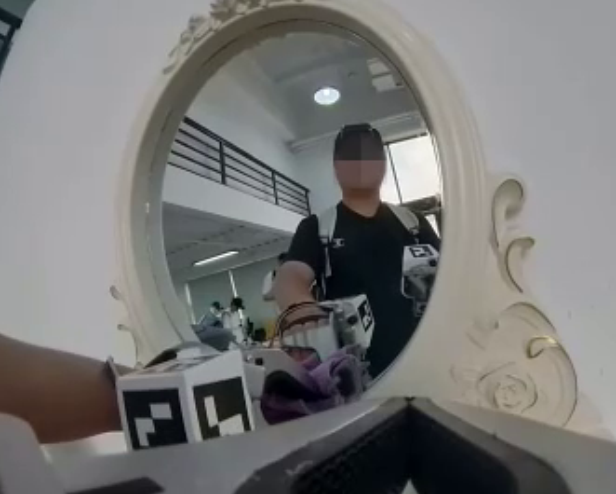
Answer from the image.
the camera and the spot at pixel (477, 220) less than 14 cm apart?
no

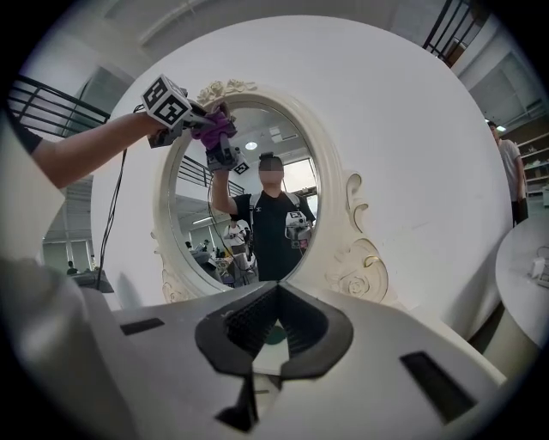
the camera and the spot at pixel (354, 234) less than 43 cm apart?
yes

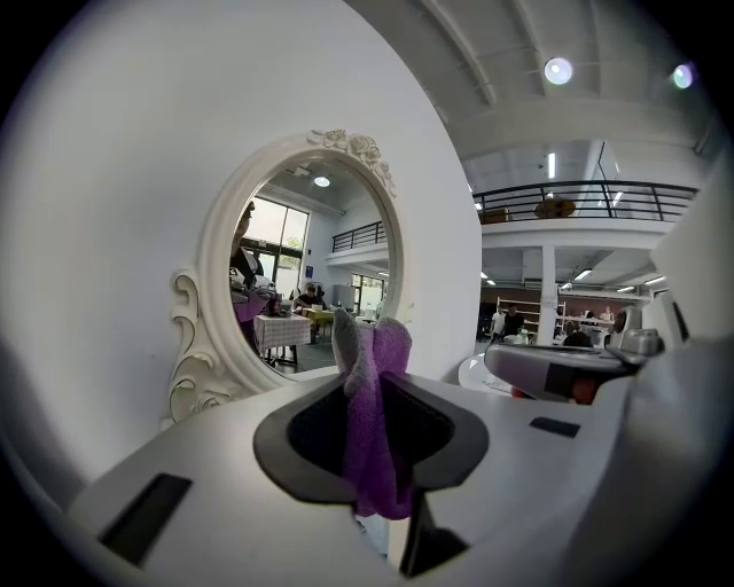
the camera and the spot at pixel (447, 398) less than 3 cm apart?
no

